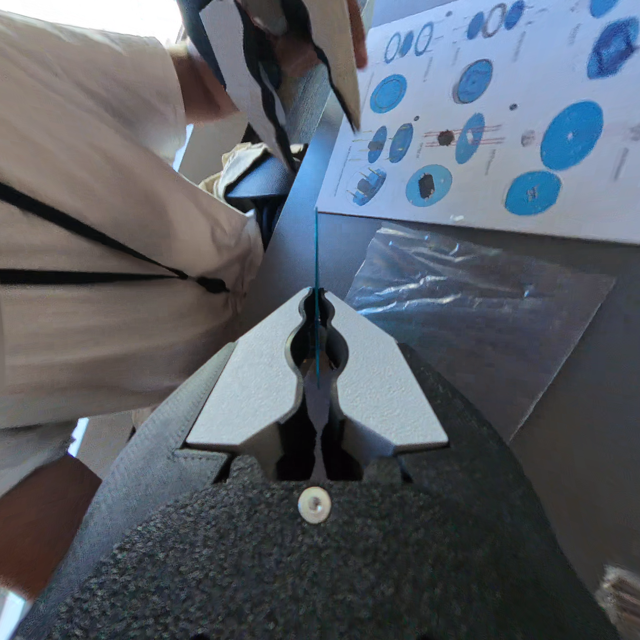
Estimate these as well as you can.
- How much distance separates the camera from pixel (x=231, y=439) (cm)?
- 6.5 cm
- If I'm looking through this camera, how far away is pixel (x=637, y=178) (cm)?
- 17.7 cm
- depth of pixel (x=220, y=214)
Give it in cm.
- 44.4 cm
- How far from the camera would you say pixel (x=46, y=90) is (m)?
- 0.271 m
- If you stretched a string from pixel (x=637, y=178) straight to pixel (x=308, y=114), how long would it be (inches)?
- 61.0 in
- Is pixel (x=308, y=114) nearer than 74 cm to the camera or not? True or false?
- False
